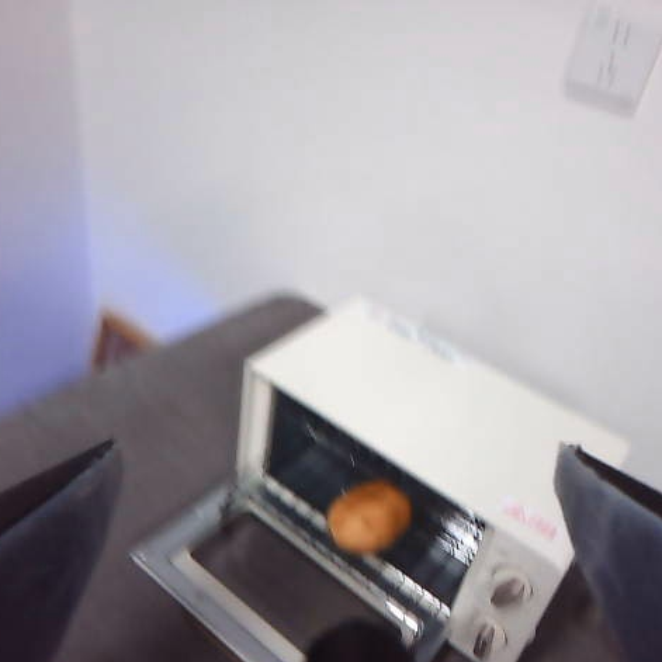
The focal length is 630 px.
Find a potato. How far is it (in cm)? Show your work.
Pixel: (370, 516)
Endpoints: (333, 541), (405, 494)
Size in the image = √((405 − 333)² + (541 − 494)²) = 86 px
Physical size ≈ 8.4 cm
Distance from the camera = focal length × physical size ÷ size in the image = 630 × 8.4 ÷ 86 = 61.5 cm
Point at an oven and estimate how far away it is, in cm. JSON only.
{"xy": [437, 408], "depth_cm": 65.2}
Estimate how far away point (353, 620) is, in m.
0.666
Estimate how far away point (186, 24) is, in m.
1.082
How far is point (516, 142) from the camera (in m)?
0.812
